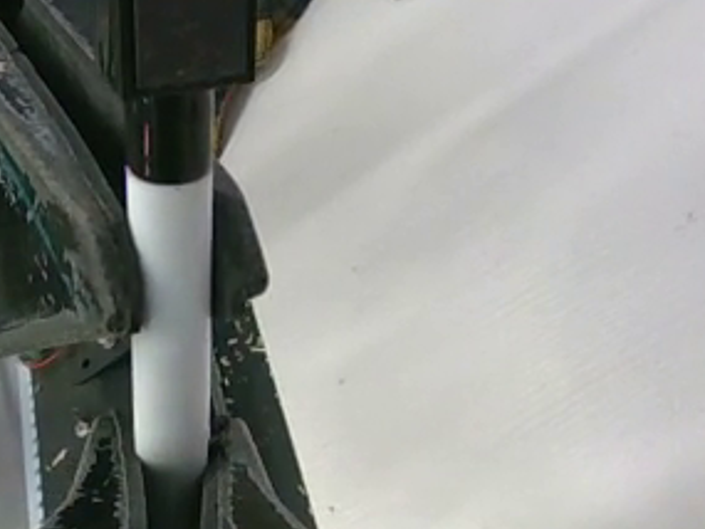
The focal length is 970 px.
Quick one: the spot at (107,503) nearer the lens than the spot at (525,399)?
yes
Tell me which of the spot at (85,171) and the spot at (664,334) sits nearer to the lens.
the spot at (85,171)
How much distance separates the camera from the spot at (332,305)?
roughly 471 millimetres
Between the spot at (525,399) and the spot at (664,334), how far is it?
roughly 56 millimetres
Tell me the distance from the viewpoint to the spot at (127,292).
roughly 100 millimetres
